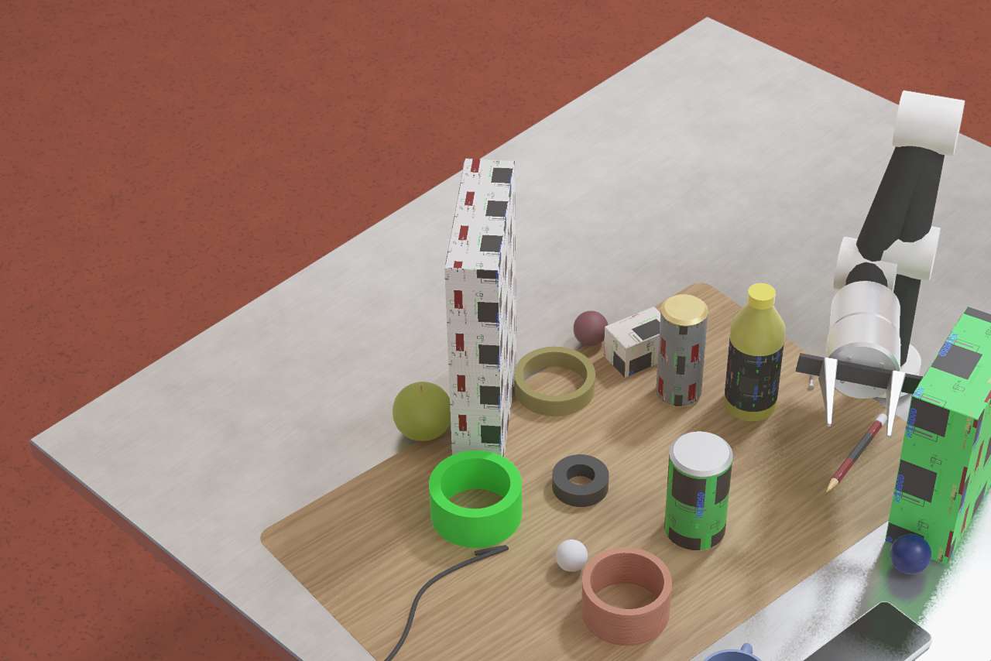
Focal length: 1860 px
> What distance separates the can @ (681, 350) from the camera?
~6.9 ft
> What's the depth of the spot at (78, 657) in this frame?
~8.9 ft
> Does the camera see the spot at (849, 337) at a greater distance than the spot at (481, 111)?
no
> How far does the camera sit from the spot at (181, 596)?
~9.1 ft
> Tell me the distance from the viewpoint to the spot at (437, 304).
~7.6 ft
